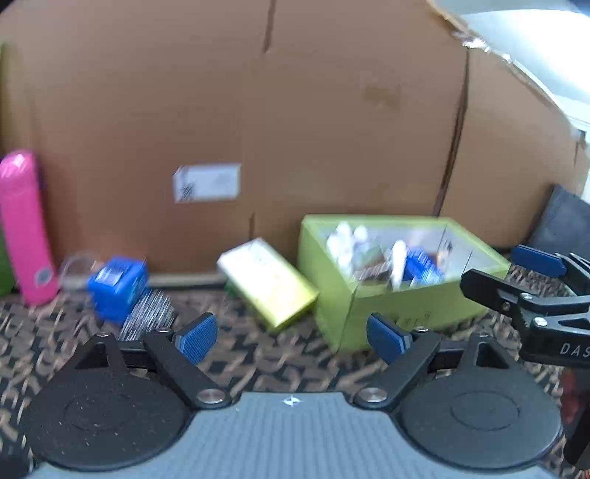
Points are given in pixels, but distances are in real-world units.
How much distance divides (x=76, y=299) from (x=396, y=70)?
0.527 meters

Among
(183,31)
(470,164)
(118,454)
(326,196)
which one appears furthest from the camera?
(470,164)

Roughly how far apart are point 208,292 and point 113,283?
129 millimetres

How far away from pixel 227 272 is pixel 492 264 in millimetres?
380

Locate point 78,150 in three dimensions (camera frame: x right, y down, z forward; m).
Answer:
(-0.259, -0.121, 0.244)

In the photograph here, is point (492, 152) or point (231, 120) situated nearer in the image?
point (231, 120)

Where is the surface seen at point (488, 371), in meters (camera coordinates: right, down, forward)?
(0.057, 0.035, 0.058)

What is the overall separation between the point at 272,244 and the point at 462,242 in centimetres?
31.4

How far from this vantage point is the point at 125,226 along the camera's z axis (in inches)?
12.20

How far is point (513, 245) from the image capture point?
578mm

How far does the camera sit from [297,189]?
35.5 centimetres

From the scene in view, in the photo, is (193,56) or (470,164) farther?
(470,164)

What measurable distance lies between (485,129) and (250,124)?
1.382ft

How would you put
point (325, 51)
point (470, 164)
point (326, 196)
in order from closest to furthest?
point (325, 51) < point (326, 196) < point (470, 164)

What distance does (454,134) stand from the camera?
1.241 ft

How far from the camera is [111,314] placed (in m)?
0.252

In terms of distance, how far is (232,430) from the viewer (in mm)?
48

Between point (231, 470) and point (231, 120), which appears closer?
point (231, 470)

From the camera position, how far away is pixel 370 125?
1.101 ft

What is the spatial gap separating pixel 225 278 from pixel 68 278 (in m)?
0.217

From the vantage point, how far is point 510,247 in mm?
579

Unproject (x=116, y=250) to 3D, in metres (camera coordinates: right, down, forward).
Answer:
(-0.237, 0.001, 0.320)

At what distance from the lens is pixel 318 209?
37.8 cm
